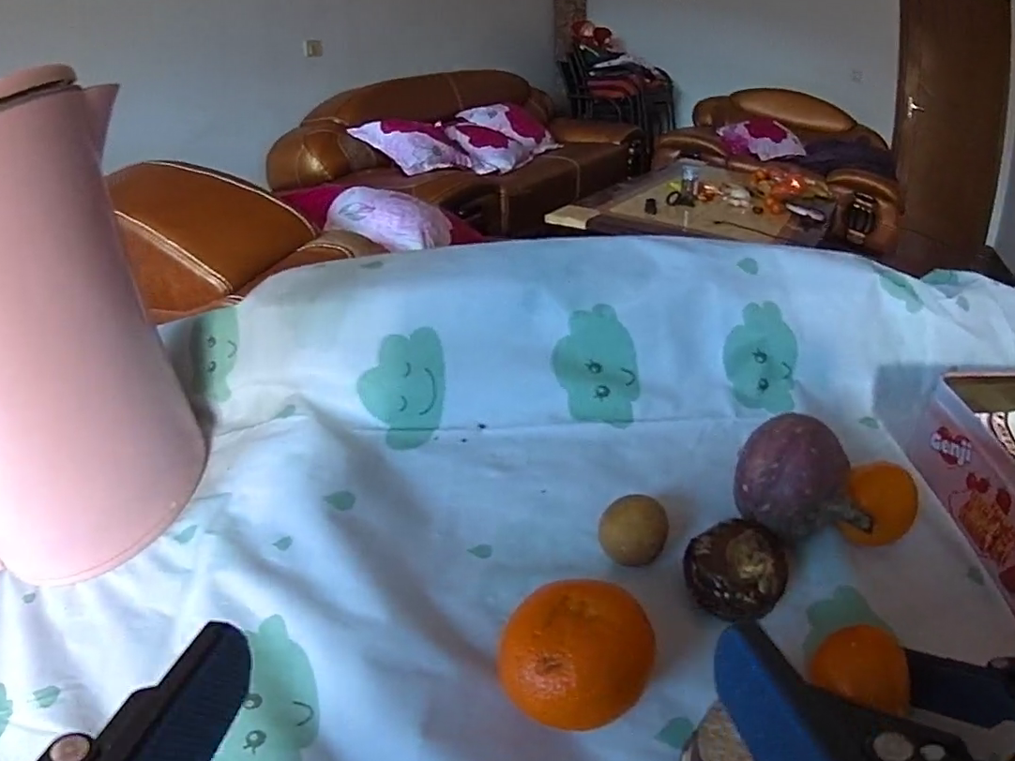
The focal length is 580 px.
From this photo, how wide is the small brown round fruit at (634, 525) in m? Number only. 0.026
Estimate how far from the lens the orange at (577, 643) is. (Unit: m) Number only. 0.150
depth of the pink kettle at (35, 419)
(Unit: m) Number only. 0.181
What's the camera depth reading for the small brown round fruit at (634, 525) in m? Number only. 0.200
